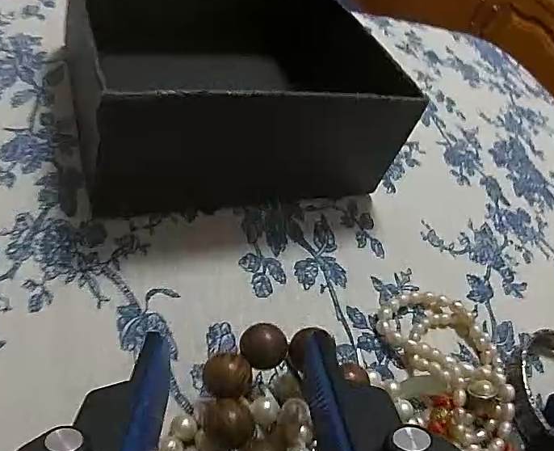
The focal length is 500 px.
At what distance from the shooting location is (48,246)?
0.518ft

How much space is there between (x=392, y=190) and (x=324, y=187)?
0.047 metres

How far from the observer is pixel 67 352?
137 mm

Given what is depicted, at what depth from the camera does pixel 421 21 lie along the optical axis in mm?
1568

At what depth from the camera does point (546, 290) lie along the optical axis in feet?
0.752

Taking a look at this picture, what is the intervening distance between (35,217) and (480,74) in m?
0.365

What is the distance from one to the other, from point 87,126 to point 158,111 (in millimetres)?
33

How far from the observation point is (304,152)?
0.184 metres

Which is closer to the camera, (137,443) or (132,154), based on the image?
(137,443)

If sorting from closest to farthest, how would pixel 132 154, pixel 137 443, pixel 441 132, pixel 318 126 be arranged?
pixel 137 443 → pixel 132 154 → pixel 318 126 → pixel 441 132

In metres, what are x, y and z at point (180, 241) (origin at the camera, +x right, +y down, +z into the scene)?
(-0.035, 0.006, 0.178)

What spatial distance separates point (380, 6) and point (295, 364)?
184.1cm

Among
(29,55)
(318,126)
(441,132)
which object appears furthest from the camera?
(441,132)

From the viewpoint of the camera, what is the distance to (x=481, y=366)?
184 millimetres

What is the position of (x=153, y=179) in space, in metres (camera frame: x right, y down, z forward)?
(-0.042, -0.016, 0.166)

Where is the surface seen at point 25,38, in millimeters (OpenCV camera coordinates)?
(-134, -102, 230)

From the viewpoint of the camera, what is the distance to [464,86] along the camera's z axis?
0.356 m

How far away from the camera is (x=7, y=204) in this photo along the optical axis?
6.41 inches

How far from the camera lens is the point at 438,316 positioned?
190 millimetres

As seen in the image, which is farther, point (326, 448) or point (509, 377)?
point (509, 377)

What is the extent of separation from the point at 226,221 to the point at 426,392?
98 mm

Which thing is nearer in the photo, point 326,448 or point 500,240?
point 326,448

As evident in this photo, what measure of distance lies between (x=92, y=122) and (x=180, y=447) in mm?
103
